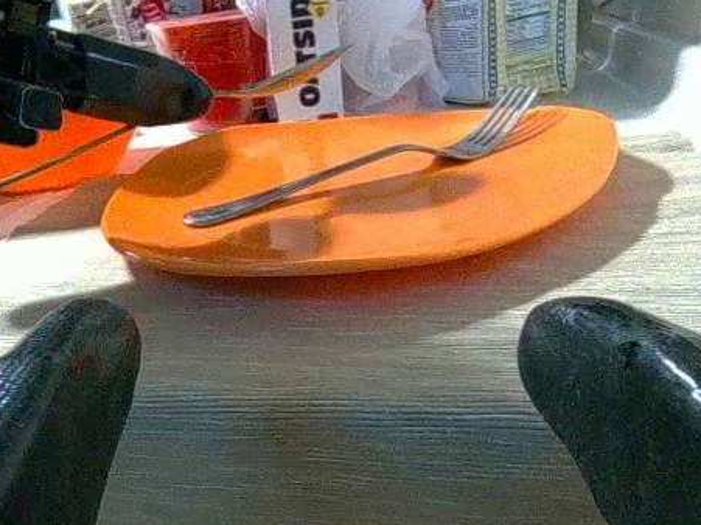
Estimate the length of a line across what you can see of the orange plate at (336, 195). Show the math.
Real size ≈ 19.7 cm
Edge pixels: (105, 213), (608, 175)
Size in pixels = √((608 - 105)² + (213 - 175)²) = 504 px
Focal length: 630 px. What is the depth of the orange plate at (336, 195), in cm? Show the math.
Depth = focal length × real size / size in pixels = 630 × 19.7 / 504 = 24.6 cm
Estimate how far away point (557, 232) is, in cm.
21.1
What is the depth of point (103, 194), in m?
0.34
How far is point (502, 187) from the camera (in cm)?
24.0
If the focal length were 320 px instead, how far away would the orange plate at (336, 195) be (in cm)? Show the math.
Depth = focal length × real size / size in pixels = 320 × 19.7 / 504 = 12.5 cm
